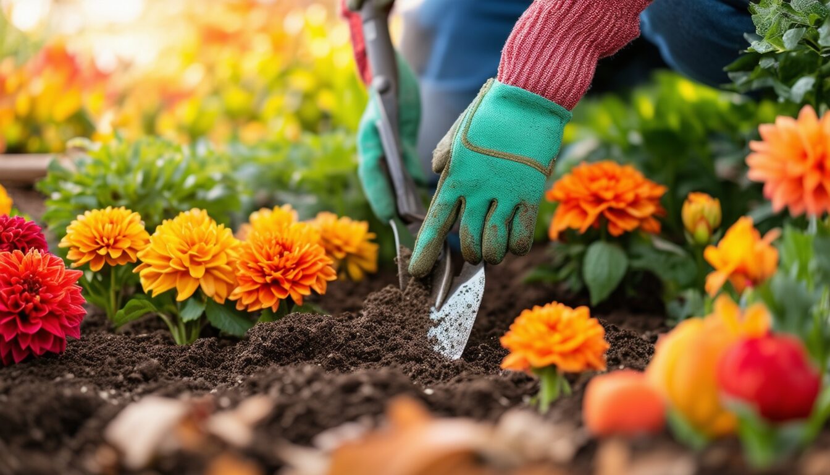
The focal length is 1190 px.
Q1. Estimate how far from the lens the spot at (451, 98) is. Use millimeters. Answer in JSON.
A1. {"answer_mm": 1486}

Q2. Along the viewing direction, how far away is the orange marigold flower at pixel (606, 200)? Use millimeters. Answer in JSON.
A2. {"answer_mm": 1163}

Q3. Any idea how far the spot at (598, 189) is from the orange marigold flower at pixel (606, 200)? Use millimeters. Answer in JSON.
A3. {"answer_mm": 13}

